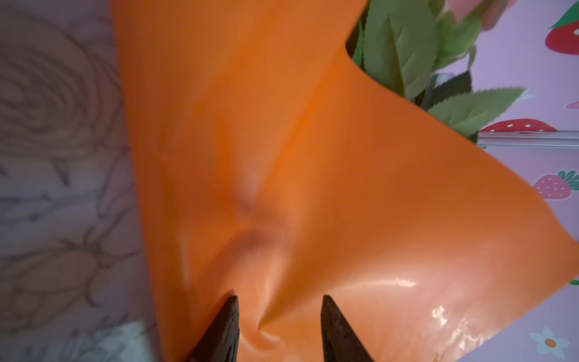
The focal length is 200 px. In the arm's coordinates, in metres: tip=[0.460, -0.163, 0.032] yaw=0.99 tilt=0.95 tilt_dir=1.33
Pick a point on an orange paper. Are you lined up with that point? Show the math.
Orange paper: at (262, 202)
Spot straight below the gripper: (254, 291)
Error right in the image ≈ 0.004 m
Error up in the image ≈ 0.043 m
Image right, in the arm's axes = (cos(yaw), sin(yaw)) = (cos(0.99), sin(0.99)) = (0.549, 0.836)
Image up, in the arm's axes = (-sin(yaw), cos(yaw)) = (-0.836, 0.549)
Move = error right × image right + error up × image up = 0.004 × (0.549, 0.836) + 0.043 × (-0.836, 0.549) = (-0.034, 0.027) m
Goal = tip + move = (0.460, -0.163) + (-0.034, 0.027) = (0.426, -0.136) m
Distance to move = √((-0.034)² + 0.027²) = 0.043 m
Lined up (within 0.02 m)? 0.043 ≥ 0.02, so no
